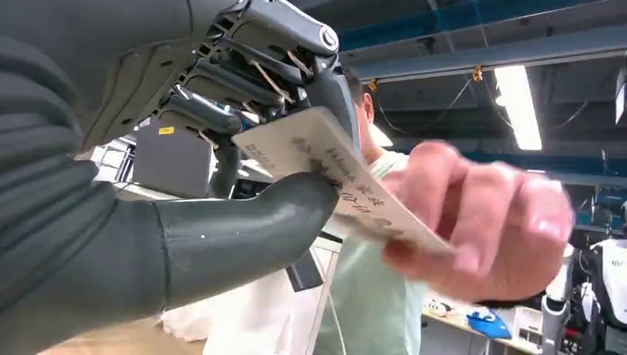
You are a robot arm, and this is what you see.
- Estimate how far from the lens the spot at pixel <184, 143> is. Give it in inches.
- 22.1 inches
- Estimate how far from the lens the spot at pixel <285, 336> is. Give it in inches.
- 18.0 inches
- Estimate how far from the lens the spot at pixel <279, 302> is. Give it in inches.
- 17.5 inches
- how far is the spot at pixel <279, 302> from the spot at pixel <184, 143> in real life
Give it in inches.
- 12.6 inches
